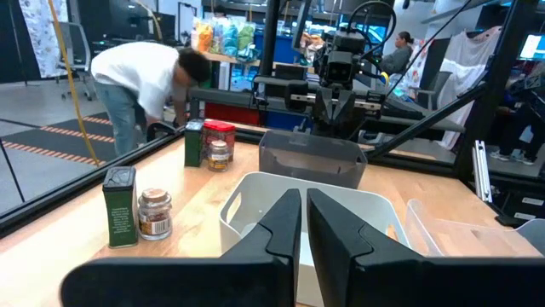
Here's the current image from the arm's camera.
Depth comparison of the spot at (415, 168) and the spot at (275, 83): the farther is the spot at (275, 83).
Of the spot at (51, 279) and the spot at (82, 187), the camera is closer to the spot at (51, 279).
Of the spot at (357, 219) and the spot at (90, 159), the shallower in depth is the spot at (357, 219).
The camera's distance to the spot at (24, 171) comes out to 206 cm.
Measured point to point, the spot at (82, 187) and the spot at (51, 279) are 19 cm apart.
